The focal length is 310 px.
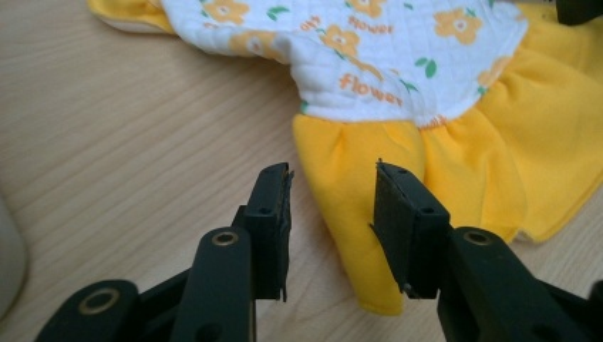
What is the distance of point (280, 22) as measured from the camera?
18.7cm

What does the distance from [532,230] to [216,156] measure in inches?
6.16

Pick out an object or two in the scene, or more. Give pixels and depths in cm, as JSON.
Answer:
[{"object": "yellow skirt", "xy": [342, 193], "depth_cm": 11.1}]

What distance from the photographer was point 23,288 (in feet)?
0.41

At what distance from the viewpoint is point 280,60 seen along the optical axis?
0.16 meters

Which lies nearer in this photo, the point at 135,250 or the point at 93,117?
the point at 135,250

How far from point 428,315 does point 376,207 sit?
0.06 m

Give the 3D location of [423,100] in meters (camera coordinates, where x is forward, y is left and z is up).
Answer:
(0.167, -0.066, 0.038)

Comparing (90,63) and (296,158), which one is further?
(90,63)

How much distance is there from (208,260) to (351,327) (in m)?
0.09

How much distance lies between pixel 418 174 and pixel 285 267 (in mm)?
69

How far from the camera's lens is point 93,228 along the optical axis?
5.42 inches

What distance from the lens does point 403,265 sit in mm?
80

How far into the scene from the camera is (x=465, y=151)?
15.8cm

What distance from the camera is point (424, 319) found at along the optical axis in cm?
12.6

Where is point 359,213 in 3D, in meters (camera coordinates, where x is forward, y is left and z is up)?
(0.108, -0.020, -0.015)

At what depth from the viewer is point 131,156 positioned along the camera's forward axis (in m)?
0.16
